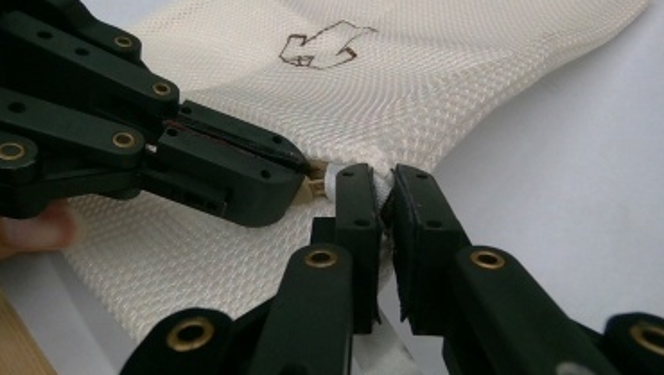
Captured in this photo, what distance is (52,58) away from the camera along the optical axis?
111 millimetres

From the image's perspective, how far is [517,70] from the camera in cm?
16.1

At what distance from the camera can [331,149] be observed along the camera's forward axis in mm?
105

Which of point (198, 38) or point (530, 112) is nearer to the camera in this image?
point (530, 112)

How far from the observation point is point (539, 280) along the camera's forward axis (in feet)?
0.490

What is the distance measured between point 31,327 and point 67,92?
10.5cm

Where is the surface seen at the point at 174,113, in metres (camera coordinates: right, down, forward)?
(-0.047, -0.022, 0.119)

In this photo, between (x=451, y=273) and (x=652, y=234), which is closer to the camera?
(x=451, y=273)

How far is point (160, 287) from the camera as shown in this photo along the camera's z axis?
13.2 cm

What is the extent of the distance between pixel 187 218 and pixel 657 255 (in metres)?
0.186

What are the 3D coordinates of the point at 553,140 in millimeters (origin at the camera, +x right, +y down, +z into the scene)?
(112, -24, 192)

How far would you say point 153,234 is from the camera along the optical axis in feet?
0.506

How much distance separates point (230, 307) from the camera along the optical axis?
0.373 ft

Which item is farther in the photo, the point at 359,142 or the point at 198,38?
the point at 198,38

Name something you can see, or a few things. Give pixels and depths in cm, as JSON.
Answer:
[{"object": "white strip", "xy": [390, 361], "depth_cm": 7.8}]

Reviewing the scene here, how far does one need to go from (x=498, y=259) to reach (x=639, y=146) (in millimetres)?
172

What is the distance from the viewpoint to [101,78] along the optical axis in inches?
4.46

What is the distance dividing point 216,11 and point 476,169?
23.5 centimetres
